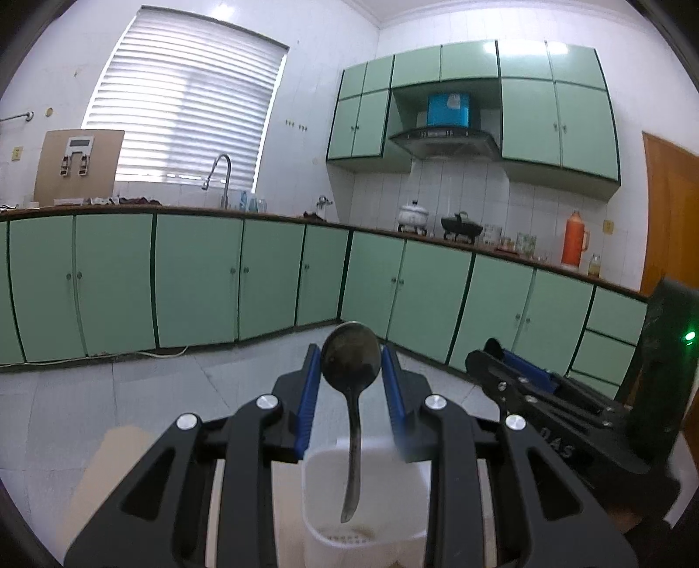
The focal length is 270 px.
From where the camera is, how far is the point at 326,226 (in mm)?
1821

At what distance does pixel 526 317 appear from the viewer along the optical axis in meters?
1.218

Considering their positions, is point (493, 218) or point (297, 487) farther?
point (493, 218)

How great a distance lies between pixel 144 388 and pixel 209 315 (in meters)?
0.555

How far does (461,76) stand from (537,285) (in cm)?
151.6

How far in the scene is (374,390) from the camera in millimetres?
1303

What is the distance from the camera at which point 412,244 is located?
5.503 ft

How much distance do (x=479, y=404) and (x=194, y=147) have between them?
2403 mm

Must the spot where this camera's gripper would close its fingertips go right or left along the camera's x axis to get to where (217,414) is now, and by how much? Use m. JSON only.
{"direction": "left", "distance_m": 0.535}

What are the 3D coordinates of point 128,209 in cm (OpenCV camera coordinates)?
(-101.6, -35.5, 86.9)

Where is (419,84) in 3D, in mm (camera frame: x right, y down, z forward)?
(526, -1567, 1604)

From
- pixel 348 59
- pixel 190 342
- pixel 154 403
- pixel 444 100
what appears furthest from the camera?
pixel 348 59

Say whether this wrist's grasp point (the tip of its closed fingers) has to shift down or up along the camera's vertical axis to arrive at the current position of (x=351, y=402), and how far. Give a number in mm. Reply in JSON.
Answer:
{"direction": "down", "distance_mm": 20}

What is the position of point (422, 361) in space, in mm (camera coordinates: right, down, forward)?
(470, 494, 1694)

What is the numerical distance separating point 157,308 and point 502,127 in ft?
7.269

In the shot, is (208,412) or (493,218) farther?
(493,218)

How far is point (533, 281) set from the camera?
1.184m

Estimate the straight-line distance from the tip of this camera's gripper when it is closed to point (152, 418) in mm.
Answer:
1083

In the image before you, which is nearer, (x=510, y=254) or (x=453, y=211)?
(x=510, y=254)

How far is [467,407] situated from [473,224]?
3.666 ft

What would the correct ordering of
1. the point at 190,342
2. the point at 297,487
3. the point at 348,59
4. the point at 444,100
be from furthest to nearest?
the point at 348,59
the point at 444,100
the point at 190,342
the point at 297,487

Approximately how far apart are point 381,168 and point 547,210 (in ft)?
4.870

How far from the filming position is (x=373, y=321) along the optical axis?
193.1 centimetres

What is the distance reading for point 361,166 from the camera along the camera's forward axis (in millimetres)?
2357

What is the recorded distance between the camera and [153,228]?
3.261 feet

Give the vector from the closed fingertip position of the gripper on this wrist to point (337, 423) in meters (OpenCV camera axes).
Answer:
(-0.059, 0.531, 0.885)

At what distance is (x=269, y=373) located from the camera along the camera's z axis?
1.298 metres
